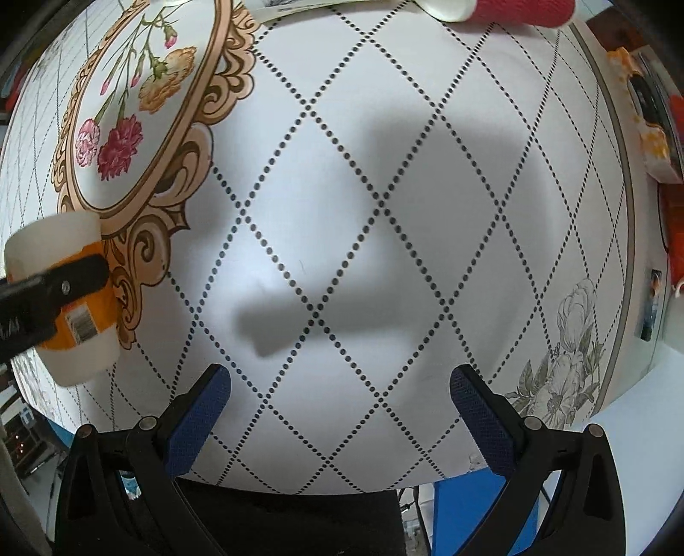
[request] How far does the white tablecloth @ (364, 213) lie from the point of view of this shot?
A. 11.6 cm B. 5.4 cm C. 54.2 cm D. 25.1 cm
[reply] A
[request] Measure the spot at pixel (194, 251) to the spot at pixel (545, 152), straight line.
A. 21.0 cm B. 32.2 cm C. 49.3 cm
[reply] A
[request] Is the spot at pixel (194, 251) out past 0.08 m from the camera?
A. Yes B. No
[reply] A
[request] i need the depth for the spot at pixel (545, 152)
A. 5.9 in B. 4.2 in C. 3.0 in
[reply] B
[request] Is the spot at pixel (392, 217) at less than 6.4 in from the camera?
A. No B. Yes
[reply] B
